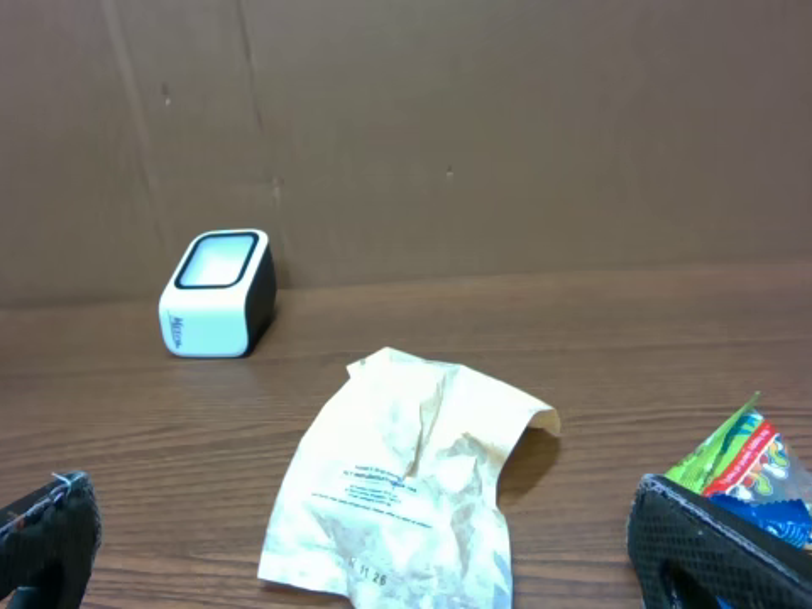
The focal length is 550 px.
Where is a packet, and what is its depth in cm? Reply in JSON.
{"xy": [386, 535], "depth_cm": 26.8}
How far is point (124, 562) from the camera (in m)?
0.320
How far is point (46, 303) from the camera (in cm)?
71.2
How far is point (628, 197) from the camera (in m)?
0.564
